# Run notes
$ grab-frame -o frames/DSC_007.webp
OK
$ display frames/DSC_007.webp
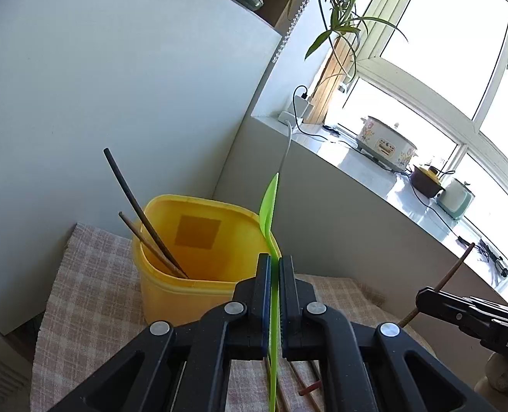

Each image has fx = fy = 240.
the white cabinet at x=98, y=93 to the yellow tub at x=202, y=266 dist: 26.0 centimeters
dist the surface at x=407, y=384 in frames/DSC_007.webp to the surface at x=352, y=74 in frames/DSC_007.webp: 122.6 centimeters
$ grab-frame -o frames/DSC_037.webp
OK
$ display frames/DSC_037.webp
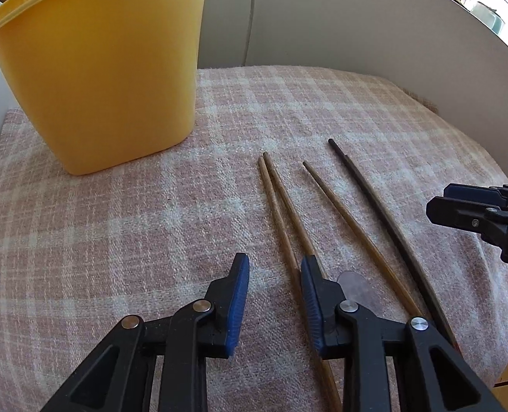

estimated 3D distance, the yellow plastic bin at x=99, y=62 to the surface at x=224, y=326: 12.6 centimeters
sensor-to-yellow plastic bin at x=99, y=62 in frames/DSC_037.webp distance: 8.1 centimeters
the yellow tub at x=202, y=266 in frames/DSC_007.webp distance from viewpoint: 31.7 centimeters
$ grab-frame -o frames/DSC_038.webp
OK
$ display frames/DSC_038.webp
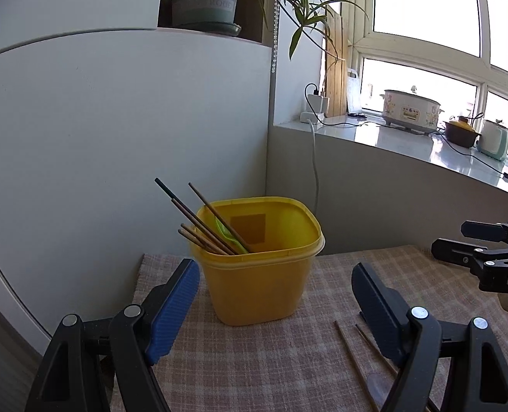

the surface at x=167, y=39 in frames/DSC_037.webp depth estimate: 9.2 centimeters
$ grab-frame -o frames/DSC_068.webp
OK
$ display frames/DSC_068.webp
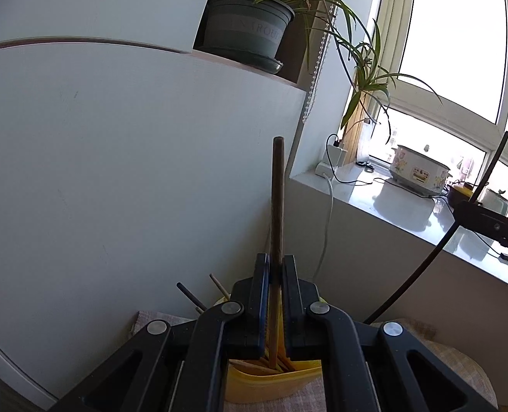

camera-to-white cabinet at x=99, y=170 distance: 19.1 centimeters
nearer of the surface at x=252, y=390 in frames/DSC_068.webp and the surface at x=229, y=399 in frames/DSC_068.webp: The surface at x=252, y=390 in frames/DSC_068.webp
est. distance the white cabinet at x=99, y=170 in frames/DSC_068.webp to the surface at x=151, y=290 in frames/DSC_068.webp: 20.9 centimeters
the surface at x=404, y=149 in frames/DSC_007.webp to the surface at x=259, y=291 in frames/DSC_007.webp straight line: 90.8 centimeters
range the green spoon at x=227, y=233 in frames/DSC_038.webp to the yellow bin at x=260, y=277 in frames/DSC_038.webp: 8.8 centimeters
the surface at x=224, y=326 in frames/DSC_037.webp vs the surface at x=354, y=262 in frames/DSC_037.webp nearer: The surface at x=224, y=326 in frames/DSC_037.webp
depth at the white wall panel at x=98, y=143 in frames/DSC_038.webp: 25.5 centimeters
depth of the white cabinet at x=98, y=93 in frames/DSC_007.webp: 20.4 centimeters
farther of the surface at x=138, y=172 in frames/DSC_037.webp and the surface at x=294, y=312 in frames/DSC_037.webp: The surface at x=138, y=172 in frames/DSC_037.webp
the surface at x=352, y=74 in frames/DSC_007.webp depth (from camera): 95.7 centimeters
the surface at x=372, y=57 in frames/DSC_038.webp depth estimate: 89.5 centimeters
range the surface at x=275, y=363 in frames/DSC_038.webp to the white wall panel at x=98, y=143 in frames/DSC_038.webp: 35.3 centimeters
